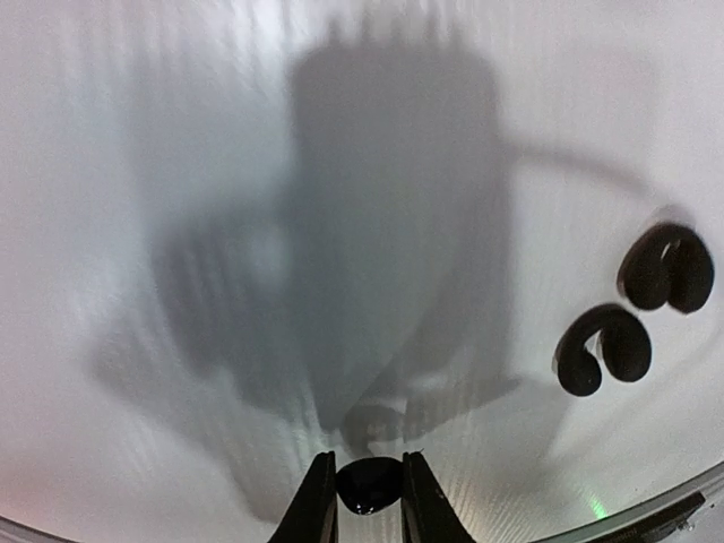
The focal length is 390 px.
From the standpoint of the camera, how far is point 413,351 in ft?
0.277

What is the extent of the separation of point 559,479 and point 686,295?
94mm

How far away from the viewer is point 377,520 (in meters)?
0.123

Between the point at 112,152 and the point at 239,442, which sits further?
the point at 239,442

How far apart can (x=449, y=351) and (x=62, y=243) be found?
90 mm

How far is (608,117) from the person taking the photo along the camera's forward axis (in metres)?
0.063

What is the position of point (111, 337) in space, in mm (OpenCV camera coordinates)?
(-59, 16, 76)

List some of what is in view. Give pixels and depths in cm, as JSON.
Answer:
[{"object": "stemmed earbud", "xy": [370, 485], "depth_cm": 8.7}]

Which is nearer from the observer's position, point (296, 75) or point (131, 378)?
point (296, 75)

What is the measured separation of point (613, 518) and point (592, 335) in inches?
7.55

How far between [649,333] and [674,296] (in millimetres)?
23

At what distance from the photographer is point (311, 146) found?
0.062 m

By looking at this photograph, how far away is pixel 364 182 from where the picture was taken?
0.217 feet

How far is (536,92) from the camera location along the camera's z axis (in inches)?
2.38

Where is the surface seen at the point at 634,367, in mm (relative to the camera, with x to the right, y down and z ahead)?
(69, 24, 79)

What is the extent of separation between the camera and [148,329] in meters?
0.076

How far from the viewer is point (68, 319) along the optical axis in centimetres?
7.3
